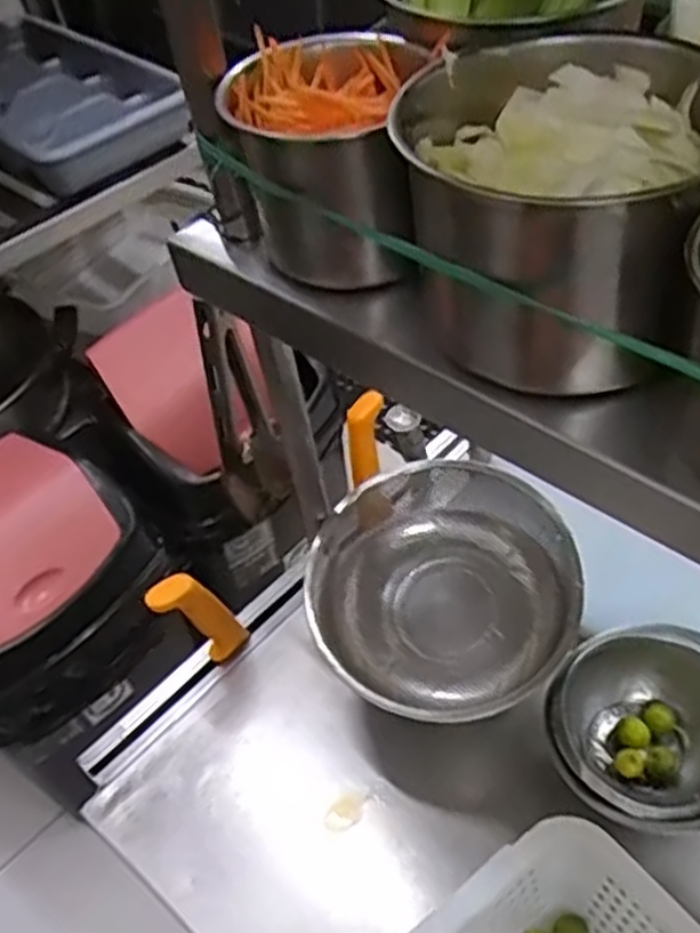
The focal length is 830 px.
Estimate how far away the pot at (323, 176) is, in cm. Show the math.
Edge pixels: (325, 35), (326, 291)
Real size ~ 13.9 cm
Apparent size = sqrt((326 - 325)**2 + (291 - 35)**2) = 256 px
Depth = focal length * real size / apparent size = 830 * 13.9 / 256 = 45.1 cm
